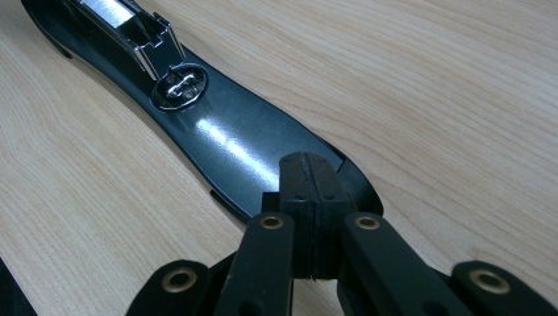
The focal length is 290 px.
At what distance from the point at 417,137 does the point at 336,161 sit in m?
0.06

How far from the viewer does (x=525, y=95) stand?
0.473 feet

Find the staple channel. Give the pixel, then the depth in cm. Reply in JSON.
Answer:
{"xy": [124, 16], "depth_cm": 12.3}

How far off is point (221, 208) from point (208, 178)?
0.051ft

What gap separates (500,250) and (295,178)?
3.75 inches

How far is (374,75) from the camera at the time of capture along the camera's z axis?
6.06 inches

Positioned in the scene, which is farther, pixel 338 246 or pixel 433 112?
pixel 433 112

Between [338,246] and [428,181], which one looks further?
[428,181]

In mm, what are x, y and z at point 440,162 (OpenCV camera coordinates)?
(75, 2, 131)

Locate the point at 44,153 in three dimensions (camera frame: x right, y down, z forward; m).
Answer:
(-0.119, -0.002, 0.144)

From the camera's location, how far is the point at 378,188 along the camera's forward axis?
0.419ft

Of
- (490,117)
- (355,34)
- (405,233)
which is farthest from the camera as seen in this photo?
(355,34)

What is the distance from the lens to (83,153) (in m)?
0.14

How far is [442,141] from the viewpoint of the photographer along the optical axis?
0.446 ft

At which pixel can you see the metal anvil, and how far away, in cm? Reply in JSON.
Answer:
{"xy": [179, 84], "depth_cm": 13.8}

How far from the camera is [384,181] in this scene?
0.13m

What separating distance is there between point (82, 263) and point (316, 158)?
0.11 m

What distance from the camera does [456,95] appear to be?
0.15 metres

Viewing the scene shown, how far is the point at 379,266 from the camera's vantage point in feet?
0.17
